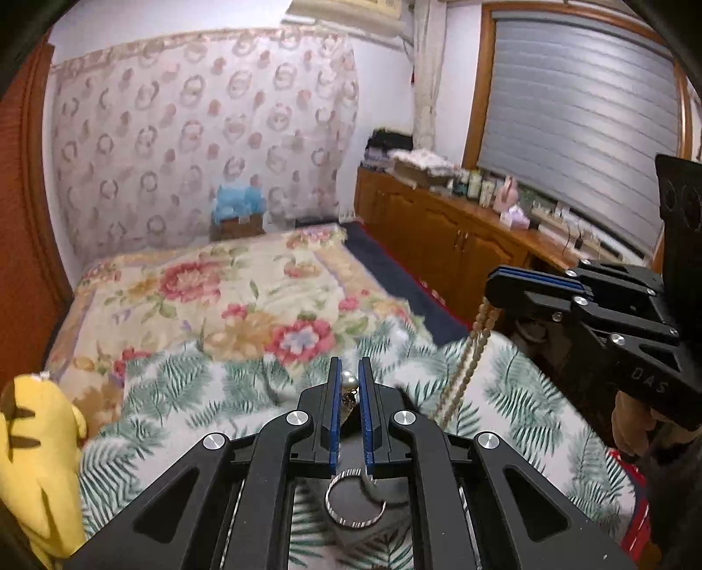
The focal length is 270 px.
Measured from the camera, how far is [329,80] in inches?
58.31

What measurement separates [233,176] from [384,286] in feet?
4.531

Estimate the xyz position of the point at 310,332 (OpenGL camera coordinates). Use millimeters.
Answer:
(-116, -99, -774)

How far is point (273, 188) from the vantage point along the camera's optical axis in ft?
5.943

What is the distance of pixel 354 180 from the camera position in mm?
2114

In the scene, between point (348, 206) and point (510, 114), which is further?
point (348, 206)

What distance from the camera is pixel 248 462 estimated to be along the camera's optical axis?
0.202 feet

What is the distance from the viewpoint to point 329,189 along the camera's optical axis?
2.010 m

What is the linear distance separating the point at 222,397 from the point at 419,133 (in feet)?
6.799

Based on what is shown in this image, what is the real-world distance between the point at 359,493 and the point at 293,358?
49.3 cm

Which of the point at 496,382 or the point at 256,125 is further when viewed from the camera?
the point at 256,125

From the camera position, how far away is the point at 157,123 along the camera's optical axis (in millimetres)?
1105

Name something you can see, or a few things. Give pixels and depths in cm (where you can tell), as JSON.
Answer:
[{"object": "pearl necklace", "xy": [349, 380]}, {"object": "yellow plush toy", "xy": [35, 461]}, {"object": "beaded strand", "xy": [467, 364]}, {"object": "silver bangle", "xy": [356, 500]}, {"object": "wooden cabinet", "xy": [439, 228], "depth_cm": 151.5}, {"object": "floral quilt", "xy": [228, 290], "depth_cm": 91.1}]

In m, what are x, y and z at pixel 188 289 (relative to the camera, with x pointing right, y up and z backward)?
(-0.607, 0.035, -0.883)

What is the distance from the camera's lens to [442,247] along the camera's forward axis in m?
1.530

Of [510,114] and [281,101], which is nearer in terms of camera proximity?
[510,114]

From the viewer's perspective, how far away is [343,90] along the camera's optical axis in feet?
5.142

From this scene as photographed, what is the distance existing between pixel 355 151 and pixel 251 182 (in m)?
0.866
